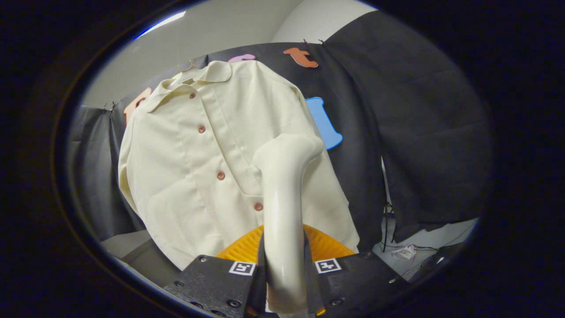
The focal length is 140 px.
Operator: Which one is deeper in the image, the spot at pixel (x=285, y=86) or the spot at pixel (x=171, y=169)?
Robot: spot at pixel (x=285, y=86)
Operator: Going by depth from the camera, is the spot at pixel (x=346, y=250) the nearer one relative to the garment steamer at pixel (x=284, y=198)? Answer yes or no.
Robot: yes
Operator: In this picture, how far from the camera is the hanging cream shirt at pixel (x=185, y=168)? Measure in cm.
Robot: 19.9
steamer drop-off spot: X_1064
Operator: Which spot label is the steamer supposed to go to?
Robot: X_1064
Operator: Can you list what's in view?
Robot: A cream shirt, a white handheld tool that looks like a steamer, a blue flat shape, a few pink and orange-brown cutouts, black curtains, and a gripper with yellow fingers and printed markers.
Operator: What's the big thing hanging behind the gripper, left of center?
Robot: It's a cream button-up shirt with a collar.
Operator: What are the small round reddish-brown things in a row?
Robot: Shirt buttons
